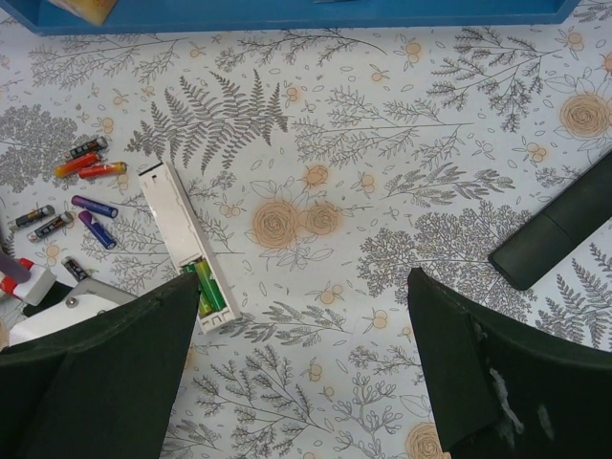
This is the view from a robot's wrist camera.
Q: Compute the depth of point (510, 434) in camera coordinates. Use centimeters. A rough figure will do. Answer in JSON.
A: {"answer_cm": 8}
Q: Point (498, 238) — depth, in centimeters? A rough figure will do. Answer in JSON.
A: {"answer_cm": 31}
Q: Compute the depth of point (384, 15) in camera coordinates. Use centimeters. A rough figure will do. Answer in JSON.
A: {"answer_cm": 33}
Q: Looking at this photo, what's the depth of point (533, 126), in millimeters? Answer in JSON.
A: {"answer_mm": 319}
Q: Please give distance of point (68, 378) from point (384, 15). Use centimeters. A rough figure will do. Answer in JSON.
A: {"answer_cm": 36}
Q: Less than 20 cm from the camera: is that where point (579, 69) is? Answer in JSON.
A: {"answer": false}
